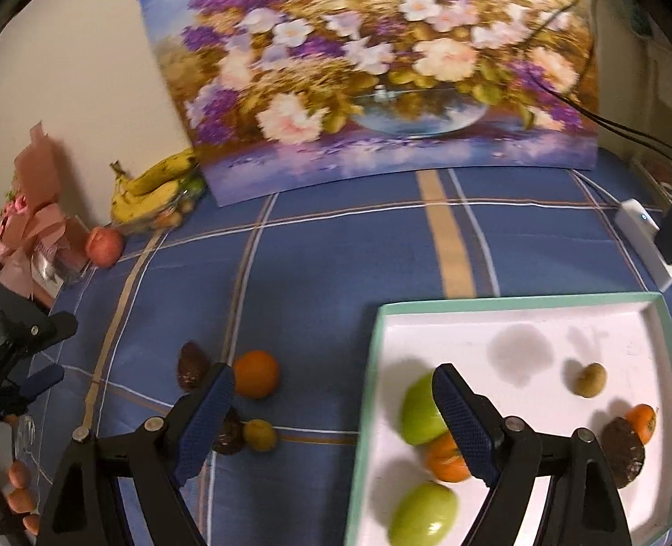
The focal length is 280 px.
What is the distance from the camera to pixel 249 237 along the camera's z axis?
33.0 cm

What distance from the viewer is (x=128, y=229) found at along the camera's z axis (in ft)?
1.332

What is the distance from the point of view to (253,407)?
0.671 ft

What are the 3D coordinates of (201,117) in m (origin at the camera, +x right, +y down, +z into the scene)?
(-0.180, -0.215, 0.308)

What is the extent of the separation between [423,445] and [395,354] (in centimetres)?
7.3

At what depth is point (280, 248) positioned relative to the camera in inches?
11.97

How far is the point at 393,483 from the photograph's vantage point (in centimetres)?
14.7

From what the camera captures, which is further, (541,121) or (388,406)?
(541,121)

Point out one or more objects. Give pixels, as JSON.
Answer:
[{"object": "white power strip", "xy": [644, 246]}]

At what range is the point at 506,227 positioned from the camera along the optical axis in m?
0.247

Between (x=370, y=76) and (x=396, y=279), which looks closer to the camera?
(x=396, y=279)

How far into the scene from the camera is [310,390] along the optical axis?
0.203 meters

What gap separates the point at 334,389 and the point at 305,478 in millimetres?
74

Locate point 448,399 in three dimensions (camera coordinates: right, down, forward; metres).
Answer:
(0.042, 0.046, 0.090)

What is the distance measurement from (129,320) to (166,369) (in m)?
0.124

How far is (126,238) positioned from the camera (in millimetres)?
456

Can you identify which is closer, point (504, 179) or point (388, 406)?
point (388, 406)

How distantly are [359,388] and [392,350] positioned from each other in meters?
0.039
